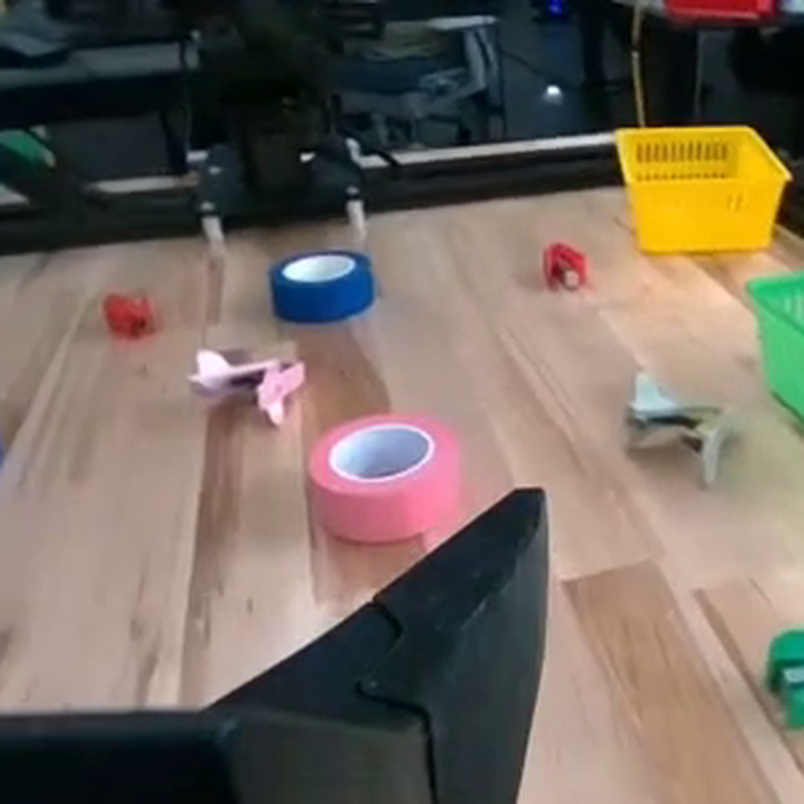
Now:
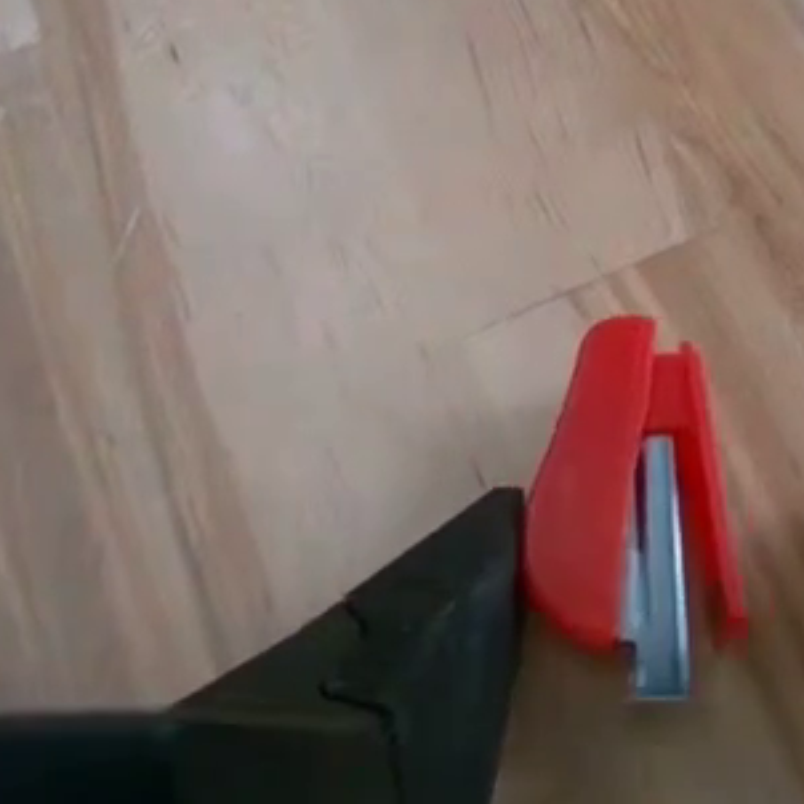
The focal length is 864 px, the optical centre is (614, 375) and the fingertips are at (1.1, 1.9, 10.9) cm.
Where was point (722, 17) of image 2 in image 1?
[697, 733]
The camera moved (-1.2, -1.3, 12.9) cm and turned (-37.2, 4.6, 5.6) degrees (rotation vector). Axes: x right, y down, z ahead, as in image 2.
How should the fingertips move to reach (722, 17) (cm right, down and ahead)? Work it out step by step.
Match in image 1: (697, 733)
Lens distortion: small
Without the rotation = (697, 733) rotated by (37.2, -4.6, -5.6) degrees = (628, 143)
Shift in y = 143 - 17 = 126 px
Pixels from centre = 143 - 375 = -232 px
Depth = (focal length * move down - pixels from centre * move ahead) / shift = (864 * (-1.3) - (-232) * 12.9) / 126 = (-1123.2 - (-2992.8)) / 126 = 1869.6 / 126 = 14.8 cm
Right of the camera = (x - centre x) * depth / focal length = (722 - 614) * 14.8 / 864 = 1.9 cm
Down from the camera = (y - centre y) * depth / focal length = (17 - 375) * 14.8 / 864 = -6.1 cm
From the fingertips = (right, down, depth) - fingertips = (1.9, -6.1, 14.8) - (1.1, 1.9, 10.9) = (0.8, -8.0, 3.9) cm
If I closed now, would that point be between the fingertips? no
